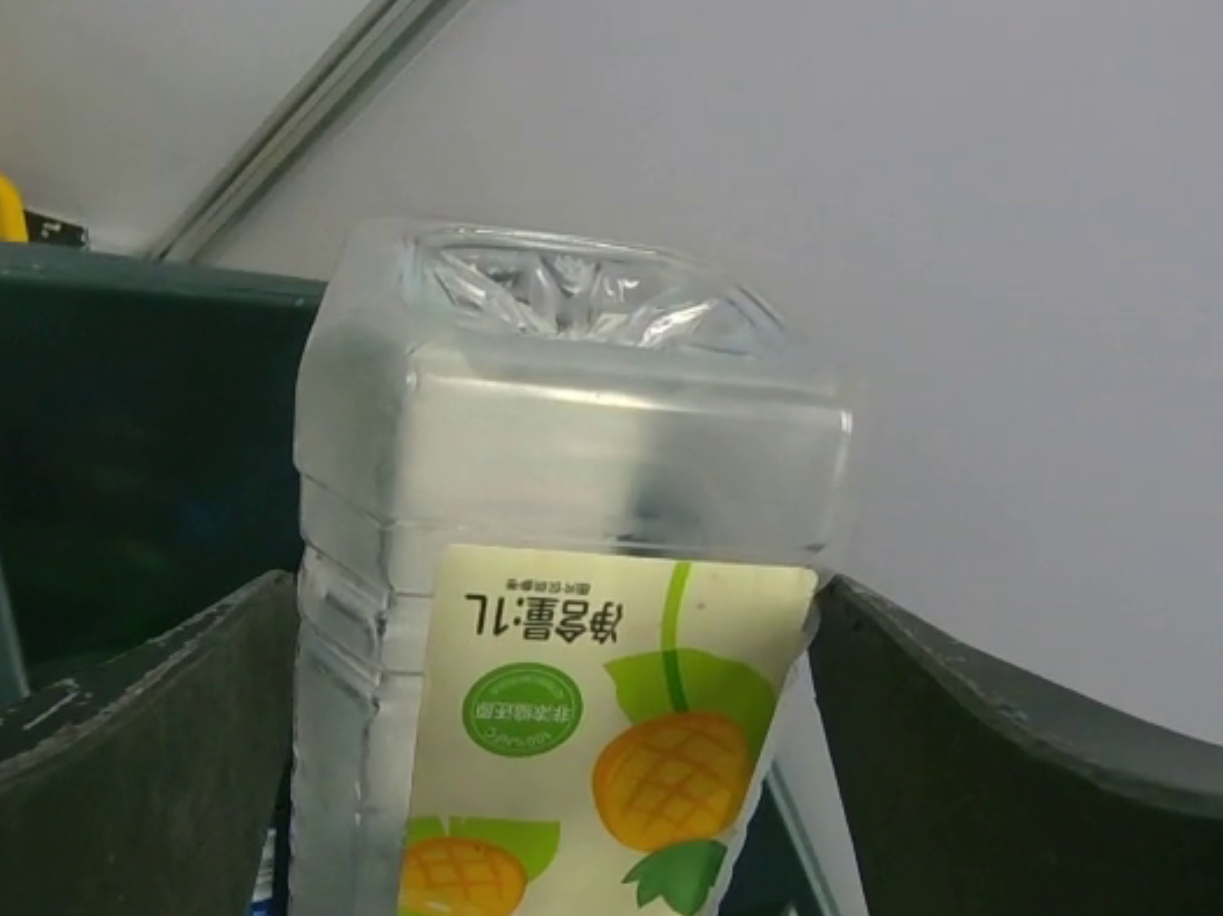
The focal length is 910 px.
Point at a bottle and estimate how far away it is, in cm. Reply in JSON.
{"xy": [568, 405], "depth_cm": 11.3}
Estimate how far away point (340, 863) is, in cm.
13.6
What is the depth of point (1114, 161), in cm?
33.5
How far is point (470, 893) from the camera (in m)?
0.14
